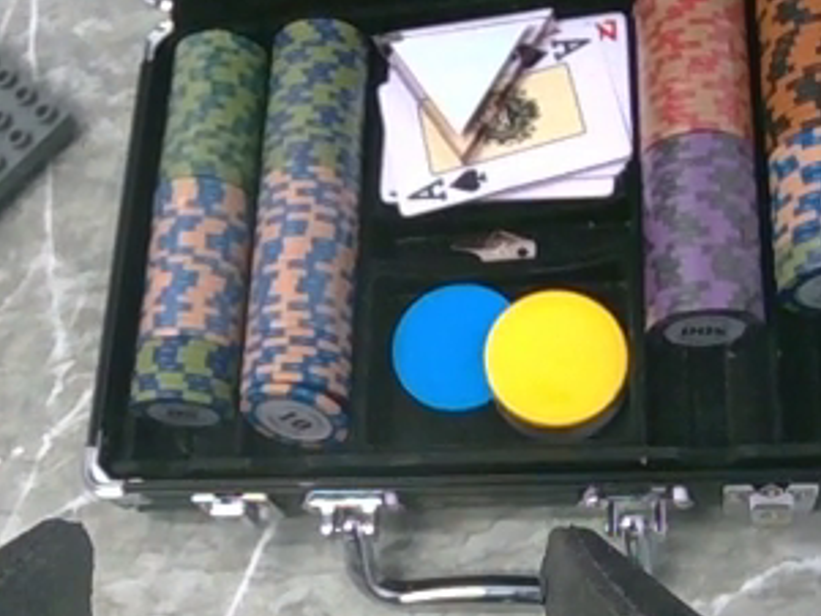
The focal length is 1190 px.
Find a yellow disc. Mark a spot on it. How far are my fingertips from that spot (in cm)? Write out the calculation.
Where the fingertips would meet: pixel (311, 544), depth ≈ 14.9 cm
Yellow disc: pixel (555, 339), depth ≈ 42.1 cm
Forward = object depth - fingertip depth = 42.1 - 14.9 = 27.2 cm
Right of the fingertips ≈ 7.6 cm
Down from the fingertips ≈ -3.8 cm
Distance = √(forward² + right² + down²) = √(27.2² + 7.6² + (-3.8)²) = 28.5 cm
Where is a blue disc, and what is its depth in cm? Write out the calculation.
Position in the image: (451, 317)
Edges: (436, 410), (455, 283)
Span in pixels = √((455 - 436)² + (410 - 283)²) = 128 px
True span ≈ 5.0 cm
Distance from the camera = focal length · true span / span in pixels = 1190 · 5.0 / 128 = 46.5 cm
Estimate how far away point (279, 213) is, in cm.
44.0
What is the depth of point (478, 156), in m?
0.45
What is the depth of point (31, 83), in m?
0.54
